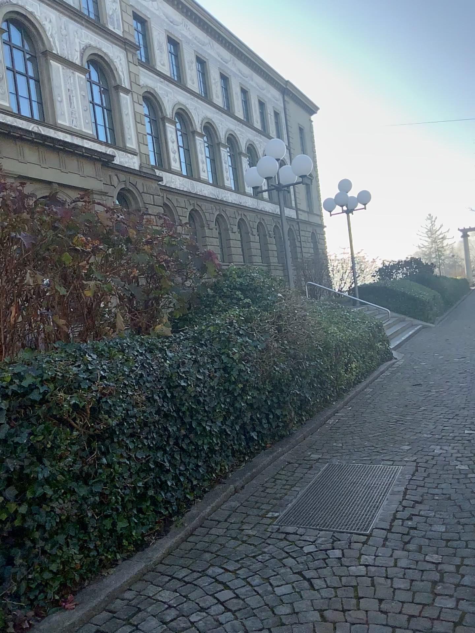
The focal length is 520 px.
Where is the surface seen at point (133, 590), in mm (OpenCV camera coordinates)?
(-563, 1541, 2873)

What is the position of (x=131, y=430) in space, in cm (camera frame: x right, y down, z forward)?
(-71, 81, 352)

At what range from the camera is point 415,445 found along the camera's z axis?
16.1 ft

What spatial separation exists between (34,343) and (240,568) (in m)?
2.34

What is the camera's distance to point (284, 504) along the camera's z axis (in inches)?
153

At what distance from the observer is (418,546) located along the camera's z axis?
307 centimetres

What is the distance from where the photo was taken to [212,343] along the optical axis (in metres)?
4.91

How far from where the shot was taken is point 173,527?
3.65m

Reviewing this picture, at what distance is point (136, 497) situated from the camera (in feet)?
11.3

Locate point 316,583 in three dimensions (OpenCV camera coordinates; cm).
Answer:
(43, 146, 279)

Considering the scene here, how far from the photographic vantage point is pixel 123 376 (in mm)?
3635

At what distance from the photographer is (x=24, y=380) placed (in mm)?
3018

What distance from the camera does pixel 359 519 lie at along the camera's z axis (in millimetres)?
3510

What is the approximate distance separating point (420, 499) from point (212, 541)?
151 cm

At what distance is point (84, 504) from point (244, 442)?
2234 millimetres

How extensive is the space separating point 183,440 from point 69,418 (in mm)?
1203
